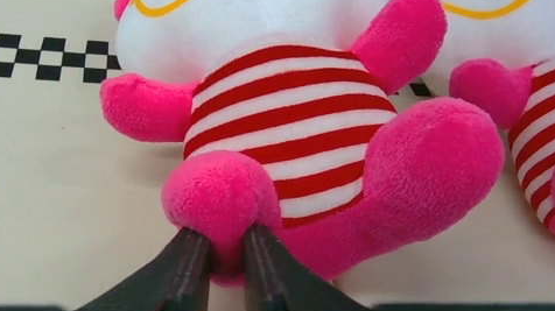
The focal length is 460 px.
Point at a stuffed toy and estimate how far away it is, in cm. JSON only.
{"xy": [267, 42], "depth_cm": 17.6}
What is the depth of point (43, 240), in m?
0.182
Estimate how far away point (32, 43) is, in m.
0.260
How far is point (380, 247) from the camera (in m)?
0.157
